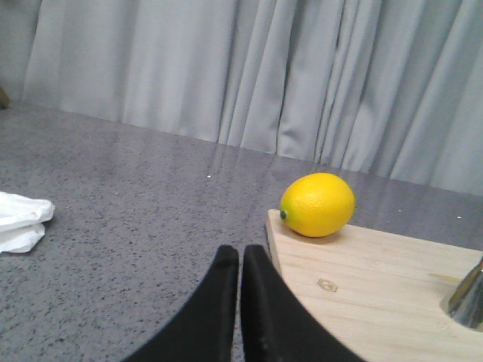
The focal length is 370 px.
**Question:** by how far is the jigger above or below the gripper axis in the wrist cam image
Options: down 5.8 inches | up 5.8 inches
**Answer:** down 5.8 inches

**Question:** by how far is the wooden board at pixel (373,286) above or below the gripper axis in the wrist cam image
Options: up 5.9 inches | down 5.9 inches
**Answer:** down 5.9 inches

**Question:** Give me the fingertip distance to the yellow lemon.
Options: 6.2 inches | 10.5 inches | 3.7 inches
**Answer:** 10.5 inches

**Question:** How far is the wooden board beyond where the jaws currently end, along the gripper axis?
Options: 11.6 inches | 7.1 inches | 19.0 inches | 4.3 inches
**Answer:** 7.1 inches

**Question:** The jigger — how far ahead of the fingertips along the approach axis?
Options: 64.8 inches | 6.1 inches | 13.4 inches | 29.5 inches
**Answer:** 6.1 inches

